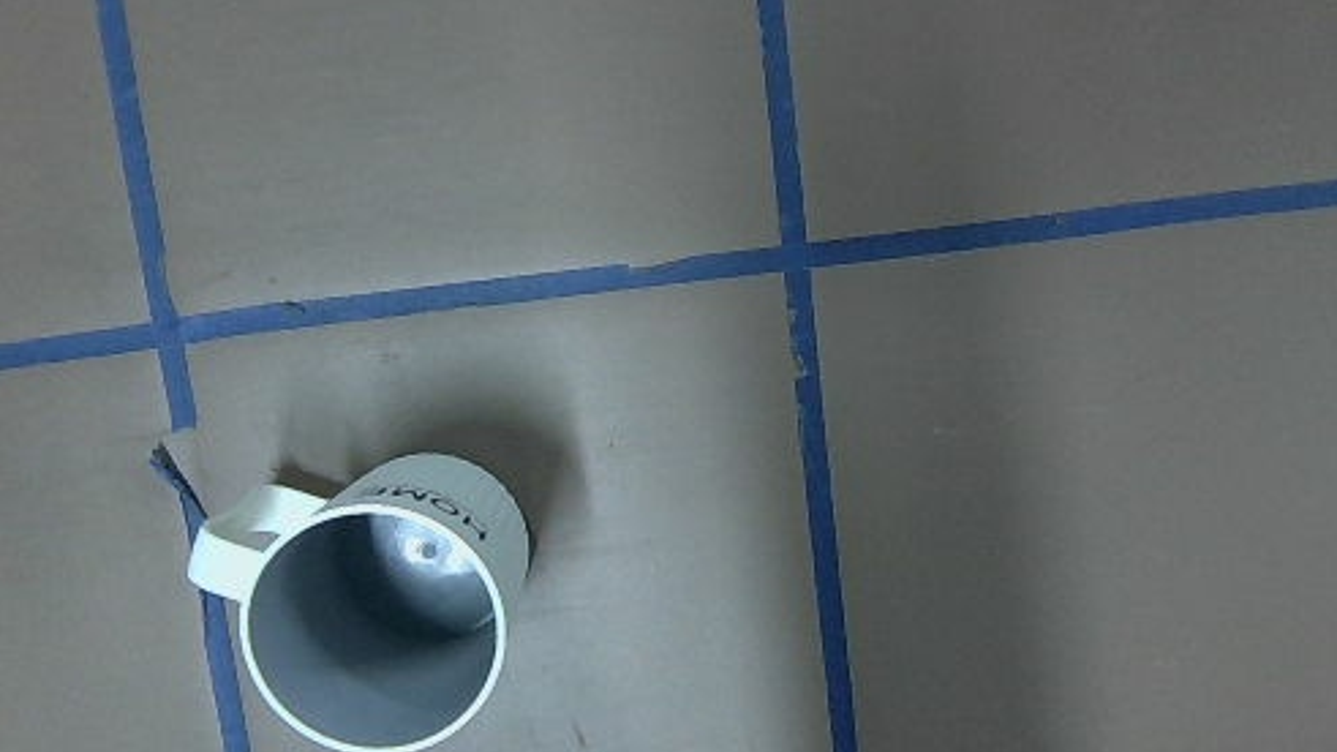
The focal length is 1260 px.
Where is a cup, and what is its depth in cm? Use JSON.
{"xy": [371, 592], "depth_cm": 49.4}
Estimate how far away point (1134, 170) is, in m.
0.478
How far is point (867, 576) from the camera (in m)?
0.498
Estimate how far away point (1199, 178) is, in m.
0.479
